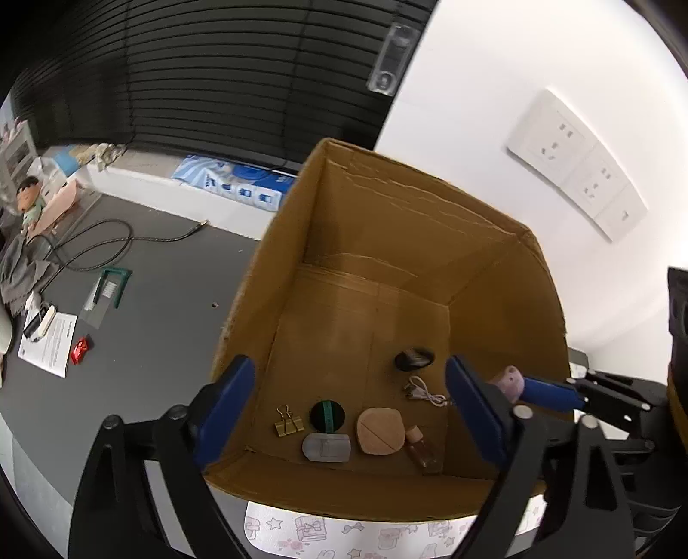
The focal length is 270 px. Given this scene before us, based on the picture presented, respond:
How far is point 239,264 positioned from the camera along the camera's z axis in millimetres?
389

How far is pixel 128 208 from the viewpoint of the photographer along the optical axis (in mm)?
371

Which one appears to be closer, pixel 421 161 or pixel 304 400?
pixel 421 161

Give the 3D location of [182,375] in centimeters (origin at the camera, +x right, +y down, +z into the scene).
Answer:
(-22.2, 11.8, 28.4)

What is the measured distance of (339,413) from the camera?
11.87 inches

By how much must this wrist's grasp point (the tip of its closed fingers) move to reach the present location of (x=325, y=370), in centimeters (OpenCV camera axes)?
(-3.3, 7.6, 20.3)

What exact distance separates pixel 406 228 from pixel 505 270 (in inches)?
5.79

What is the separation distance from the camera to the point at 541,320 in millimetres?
233

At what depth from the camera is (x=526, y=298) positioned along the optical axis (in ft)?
0.866

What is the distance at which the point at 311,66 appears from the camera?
220mm

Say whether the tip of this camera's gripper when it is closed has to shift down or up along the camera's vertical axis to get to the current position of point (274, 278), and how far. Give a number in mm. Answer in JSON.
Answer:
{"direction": "up", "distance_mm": 41}

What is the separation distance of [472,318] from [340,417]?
0.235 metres

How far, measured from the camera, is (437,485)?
207 millimetres

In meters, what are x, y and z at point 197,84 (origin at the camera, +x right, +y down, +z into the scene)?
(-0.209, -0.274, 0.236)

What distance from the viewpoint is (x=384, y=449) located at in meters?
0.284

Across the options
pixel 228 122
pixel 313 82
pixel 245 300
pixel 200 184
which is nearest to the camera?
pixel 245 300

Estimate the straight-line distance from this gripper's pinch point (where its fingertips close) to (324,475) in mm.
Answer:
176

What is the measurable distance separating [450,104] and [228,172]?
0.307 m

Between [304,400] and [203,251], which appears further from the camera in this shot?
[203,251]

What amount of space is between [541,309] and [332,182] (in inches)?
10.88

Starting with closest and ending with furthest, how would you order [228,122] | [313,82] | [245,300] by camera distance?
[245,300], [313,82], [228,122]

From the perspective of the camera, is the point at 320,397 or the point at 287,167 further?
the point at 287,167

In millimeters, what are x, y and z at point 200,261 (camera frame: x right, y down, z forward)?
(-238, -39, 372)

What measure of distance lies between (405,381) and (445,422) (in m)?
0.090

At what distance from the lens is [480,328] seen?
34.0 cm

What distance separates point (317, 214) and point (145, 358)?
0.313m

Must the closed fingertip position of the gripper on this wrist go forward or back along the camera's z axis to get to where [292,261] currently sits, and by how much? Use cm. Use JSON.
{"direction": "forward", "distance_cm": 17.3}
